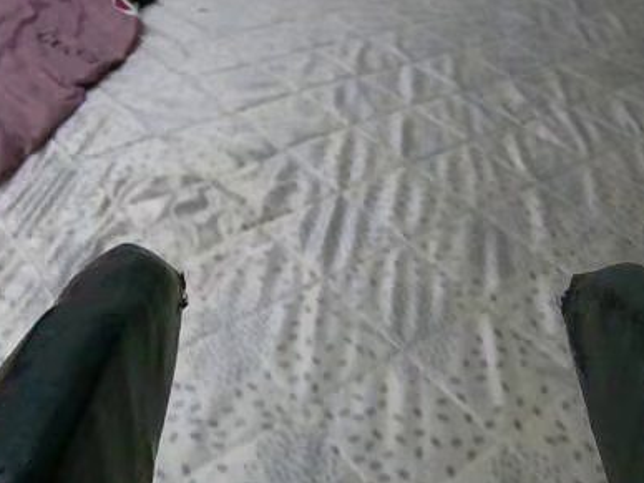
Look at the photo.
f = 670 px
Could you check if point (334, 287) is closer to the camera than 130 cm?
Yes
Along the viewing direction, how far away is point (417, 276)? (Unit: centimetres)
60.0 cm.
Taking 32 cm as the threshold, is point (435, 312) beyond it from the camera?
Yes
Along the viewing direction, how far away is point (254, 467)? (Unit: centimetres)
Close to 44.6 cm.
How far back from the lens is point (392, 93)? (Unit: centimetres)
It's roughly 85.3 cm from the lens.
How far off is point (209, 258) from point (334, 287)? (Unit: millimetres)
About 113 mm, straight-line.
